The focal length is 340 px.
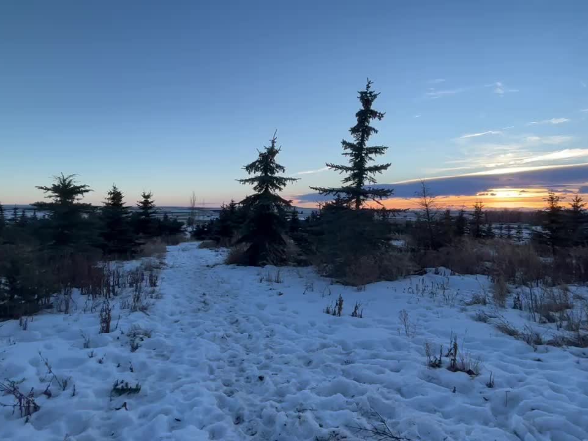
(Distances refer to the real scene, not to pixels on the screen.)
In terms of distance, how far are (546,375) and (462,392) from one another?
117 centimetres

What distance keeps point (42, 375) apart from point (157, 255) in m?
16.0

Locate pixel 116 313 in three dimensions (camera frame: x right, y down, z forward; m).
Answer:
(-3.44, 1.83, 6.91)

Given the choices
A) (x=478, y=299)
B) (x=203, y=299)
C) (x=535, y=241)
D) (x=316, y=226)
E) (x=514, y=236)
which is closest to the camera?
(x=478, y=299)

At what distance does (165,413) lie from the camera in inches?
146

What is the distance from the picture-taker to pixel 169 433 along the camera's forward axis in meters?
3.35

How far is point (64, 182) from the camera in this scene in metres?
12.3

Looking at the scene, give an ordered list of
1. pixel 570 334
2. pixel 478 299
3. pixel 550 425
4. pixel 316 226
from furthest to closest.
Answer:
pixel 316 226
pixel 478 299
pixel 570 334
pixel 550 425

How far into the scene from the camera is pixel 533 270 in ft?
31.4

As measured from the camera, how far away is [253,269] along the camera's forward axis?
45.1 feet

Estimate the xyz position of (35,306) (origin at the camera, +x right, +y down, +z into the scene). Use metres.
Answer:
(-4.83, 1.62, 6.76)

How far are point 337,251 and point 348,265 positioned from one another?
2.02 ft

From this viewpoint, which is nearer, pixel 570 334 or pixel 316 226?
pixel 570 334

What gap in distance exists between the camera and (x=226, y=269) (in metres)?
14.1

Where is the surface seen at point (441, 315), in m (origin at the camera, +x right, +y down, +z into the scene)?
(3.08, 1.97, 6.84)

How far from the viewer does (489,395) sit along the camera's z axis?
3.67m

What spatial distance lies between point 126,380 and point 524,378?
4888 mm

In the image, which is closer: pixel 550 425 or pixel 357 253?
pixel 550 425

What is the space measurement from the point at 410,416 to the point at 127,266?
13715mm

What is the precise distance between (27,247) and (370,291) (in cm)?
778

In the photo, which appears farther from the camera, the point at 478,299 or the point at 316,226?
the point at 316,226

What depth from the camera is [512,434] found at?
3.04 metres

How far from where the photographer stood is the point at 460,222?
68.5 ft
